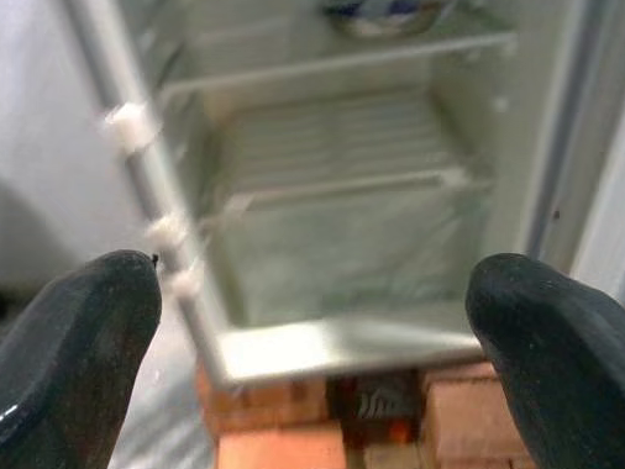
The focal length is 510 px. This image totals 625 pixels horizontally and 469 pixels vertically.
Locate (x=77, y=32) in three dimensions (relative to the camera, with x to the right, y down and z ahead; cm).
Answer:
(-19.2, -16.4, 39.7)

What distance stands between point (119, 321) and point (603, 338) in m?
0.070

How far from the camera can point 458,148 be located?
66.5 centimetres

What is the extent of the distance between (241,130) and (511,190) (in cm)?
40.6

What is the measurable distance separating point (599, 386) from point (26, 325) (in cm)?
7.6

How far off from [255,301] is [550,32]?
0.502 metres

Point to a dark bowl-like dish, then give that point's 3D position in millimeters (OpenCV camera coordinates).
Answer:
(388,5), at (83, -253, 560)

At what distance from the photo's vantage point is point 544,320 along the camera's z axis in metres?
0.078

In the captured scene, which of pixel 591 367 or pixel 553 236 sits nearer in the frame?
pixel 591 367

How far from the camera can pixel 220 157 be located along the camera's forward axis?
2.391ft

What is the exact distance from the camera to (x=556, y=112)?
0.498 metres

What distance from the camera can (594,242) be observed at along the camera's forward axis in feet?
1.615

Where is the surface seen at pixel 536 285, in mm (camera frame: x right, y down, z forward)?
(37, 9, 83)

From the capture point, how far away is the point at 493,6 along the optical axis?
567 mm

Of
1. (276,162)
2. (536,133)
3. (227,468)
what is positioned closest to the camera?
(536,133)

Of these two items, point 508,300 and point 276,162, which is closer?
point 508,300

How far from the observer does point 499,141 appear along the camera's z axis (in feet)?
1.999

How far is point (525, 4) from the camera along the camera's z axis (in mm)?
512
